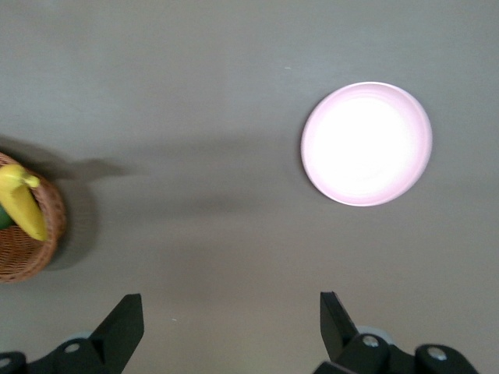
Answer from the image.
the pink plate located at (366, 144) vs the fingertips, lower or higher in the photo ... higher
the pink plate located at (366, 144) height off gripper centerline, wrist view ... up 3.6 inches
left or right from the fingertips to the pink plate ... right
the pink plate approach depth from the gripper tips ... 13.1 inches
